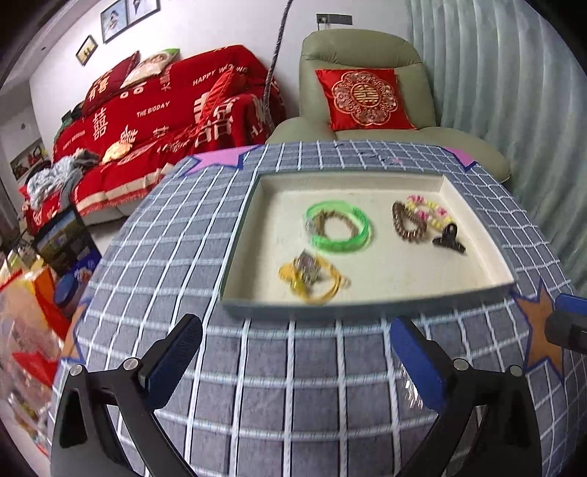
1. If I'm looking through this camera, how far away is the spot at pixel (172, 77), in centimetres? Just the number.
104.1
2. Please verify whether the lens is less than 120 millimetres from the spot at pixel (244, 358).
no
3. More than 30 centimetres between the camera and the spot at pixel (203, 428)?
no
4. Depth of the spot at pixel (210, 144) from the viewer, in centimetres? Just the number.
81.3
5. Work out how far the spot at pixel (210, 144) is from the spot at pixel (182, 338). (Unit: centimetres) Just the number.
92.3
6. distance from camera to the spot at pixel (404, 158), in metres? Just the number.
0.400
